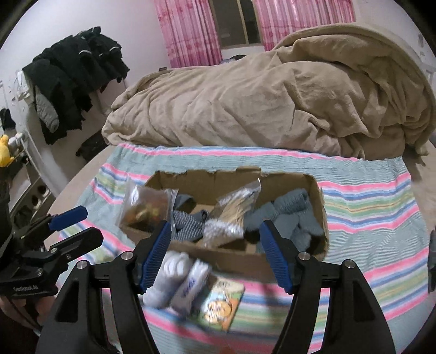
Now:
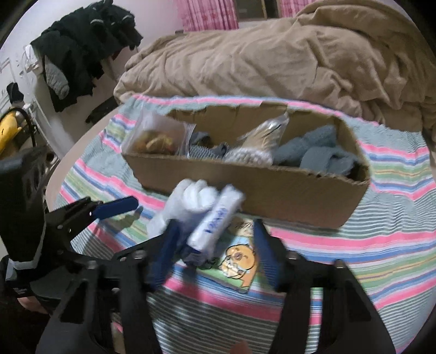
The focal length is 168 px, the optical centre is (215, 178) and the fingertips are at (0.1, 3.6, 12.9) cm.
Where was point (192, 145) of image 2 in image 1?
[176, 211]
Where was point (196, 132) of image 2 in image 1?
[179, 195]
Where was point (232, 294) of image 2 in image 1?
[215, 334]
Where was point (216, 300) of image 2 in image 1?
[203, 338]
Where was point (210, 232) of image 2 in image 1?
[186, 296]
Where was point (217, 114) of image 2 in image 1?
[197, 177]
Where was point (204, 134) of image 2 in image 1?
[187, 196]
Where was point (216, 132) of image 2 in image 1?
[198, 193]
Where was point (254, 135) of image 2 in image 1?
[229, 205]
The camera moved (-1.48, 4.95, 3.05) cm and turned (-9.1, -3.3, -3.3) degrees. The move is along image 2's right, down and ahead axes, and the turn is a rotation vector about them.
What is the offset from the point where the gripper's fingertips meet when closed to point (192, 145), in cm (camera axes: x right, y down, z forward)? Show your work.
In image 1: (176, 211)
Lens distortion: small
Corrected for the turn = (176, 211) rotated by (9.1, 3.3, 3.3) degrees = (186, 182)
Disparity in y = 182 - 145 = 37 px
Pixels from centre = 182 - 178 = 4 px
Depth = (focal length · move down - pixels from centre · move ahead) / disparity = (168 · 4.95 - 4 · 3.05) / 37 = (831.6 - 12.2) / 37 = 819.4 / 37 = 22.1 cm
Right of the camera = (x - centre x) · depth / focal length = (192 - 215) · 22.1 / 168 = -3.0 cm
Down from the camera = (y - centre y) · depth / focal length = (145 - 178) · 22.1 / 168 = -4.3 cm
From the fingertips = (right, down, depth) - fingertips = (-3.0, -4.3, 22.1) - (0.1, 3.6, 12.9) = (-3.1, -7.9, 9.2) cm
Between the fingers? no
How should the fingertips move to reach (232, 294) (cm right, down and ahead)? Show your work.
In image 1: (215, 334)
Lens distortion: too large to triangulate
Depth by eye ≈ 12.4 cm
Right of the camera ≈ 1.5 cm
Down from the camera ≈ 10.4 cm
From the fingertips = (right, down, depth) - fingertips = (1.5, 10.4, 12.4) - (0.1, 3.6, 12.9) = (1.4, 6.8, -0.5) cm
Between the fingers? no
